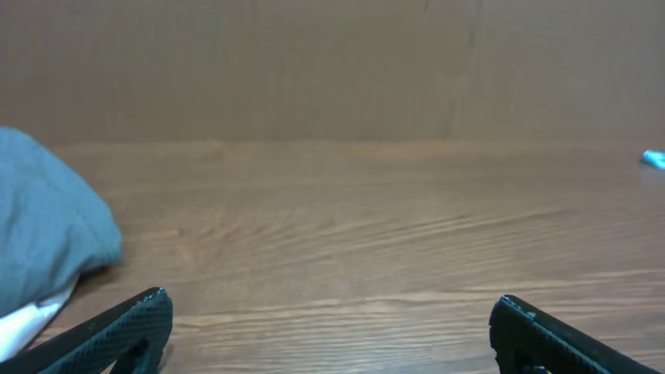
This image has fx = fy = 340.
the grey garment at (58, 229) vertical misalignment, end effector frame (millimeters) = down: 84
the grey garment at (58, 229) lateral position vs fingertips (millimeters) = left: 233
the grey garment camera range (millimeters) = 283
